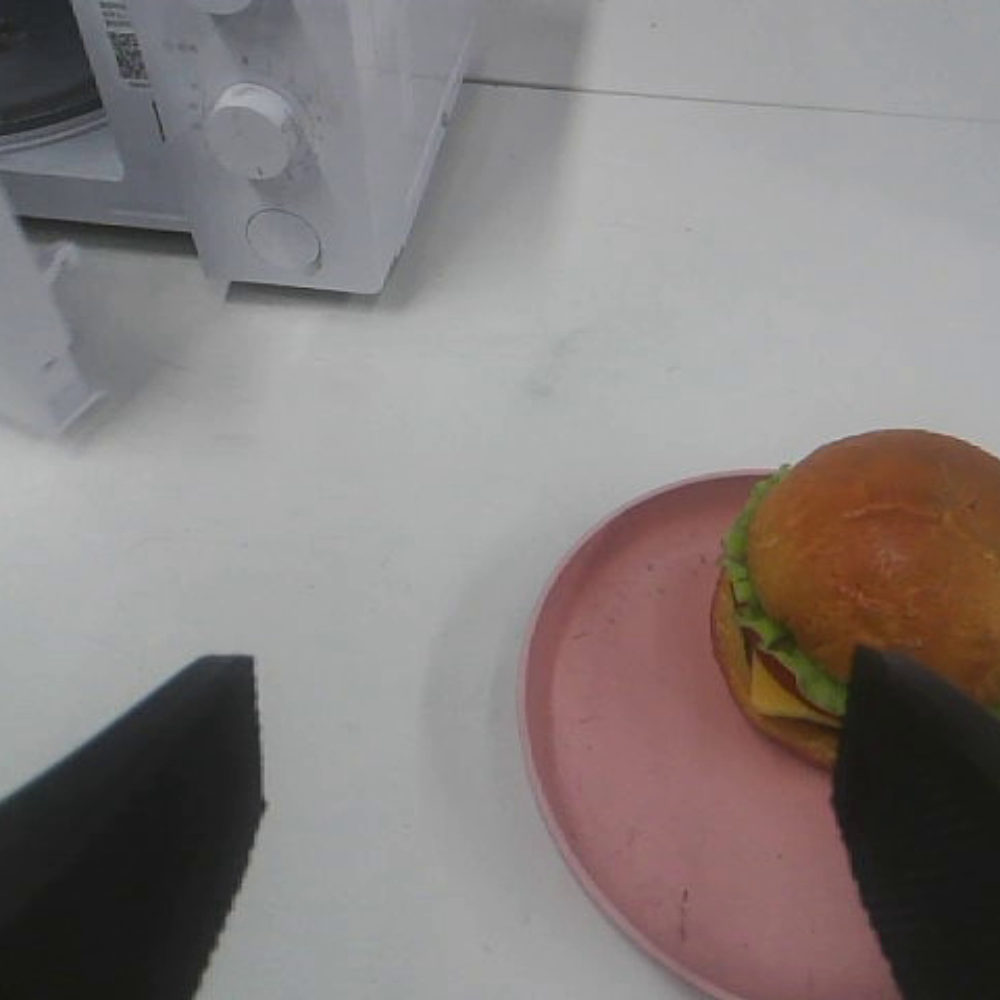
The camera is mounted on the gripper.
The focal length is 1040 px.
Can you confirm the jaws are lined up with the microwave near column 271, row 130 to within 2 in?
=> No
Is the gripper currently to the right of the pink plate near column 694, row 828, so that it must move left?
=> No
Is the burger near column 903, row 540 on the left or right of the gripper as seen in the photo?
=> I'd say right.
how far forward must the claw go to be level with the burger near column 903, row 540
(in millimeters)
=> Around 186 mm forward.
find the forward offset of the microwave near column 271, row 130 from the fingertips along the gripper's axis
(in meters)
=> Still 0.367 m.
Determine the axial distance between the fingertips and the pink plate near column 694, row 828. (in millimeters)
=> 189 mm.
